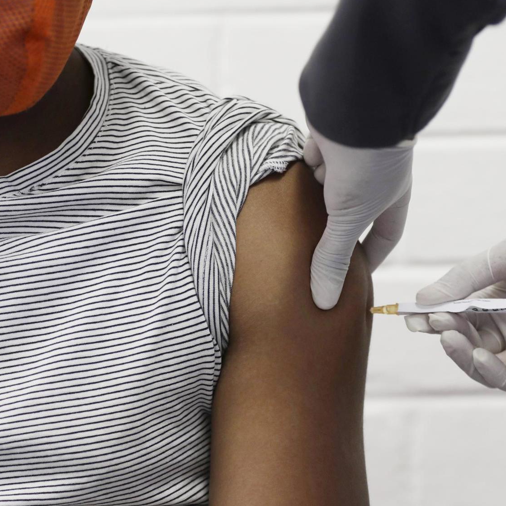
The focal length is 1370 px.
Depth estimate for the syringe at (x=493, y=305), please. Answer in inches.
31.8 in

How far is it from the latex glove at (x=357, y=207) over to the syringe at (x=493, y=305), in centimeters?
11.3 cm

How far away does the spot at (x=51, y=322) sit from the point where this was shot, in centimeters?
82.1 cm

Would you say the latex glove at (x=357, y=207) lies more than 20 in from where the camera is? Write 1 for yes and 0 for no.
1

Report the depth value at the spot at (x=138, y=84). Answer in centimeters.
90.9 cm

